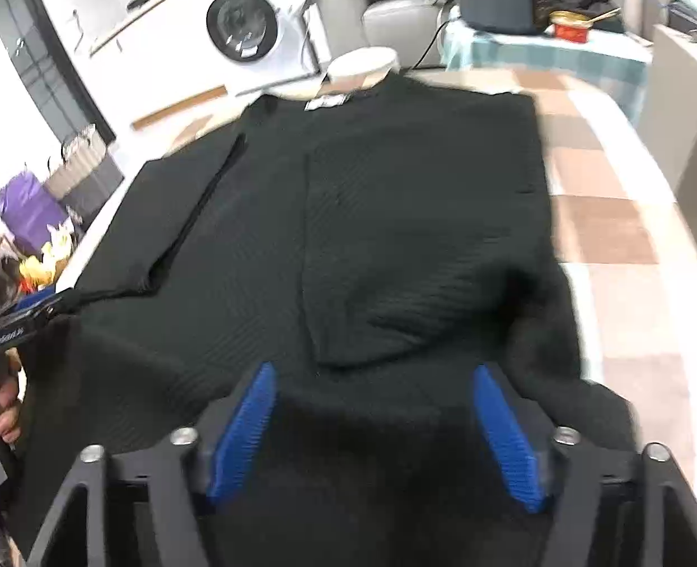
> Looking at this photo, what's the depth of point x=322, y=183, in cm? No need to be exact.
30cm or so.
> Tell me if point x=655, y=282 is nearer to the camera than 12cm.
no
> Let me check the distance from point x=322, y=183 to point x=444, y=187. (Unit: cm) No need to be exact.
Straight line: 11cm.
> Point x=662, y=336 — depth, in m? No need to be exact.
Approximately 0.15m.
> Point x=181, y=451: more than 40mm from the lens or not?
yes
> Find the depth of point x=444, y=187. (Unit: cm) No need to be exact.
Its depth is about 25cm.
